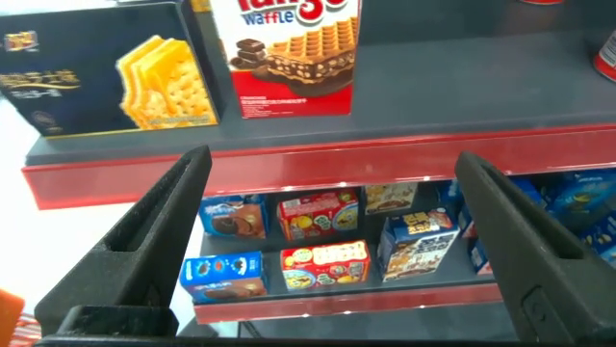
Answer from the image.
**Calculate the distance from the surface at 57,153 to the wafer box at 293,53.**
20.6cm.

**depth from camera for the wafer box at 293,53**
22.5cm.

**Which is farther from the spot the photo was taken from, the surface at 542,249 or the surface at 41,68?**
The surface at 41,68.

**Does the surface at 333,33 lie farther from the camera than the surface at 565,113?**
Nope.

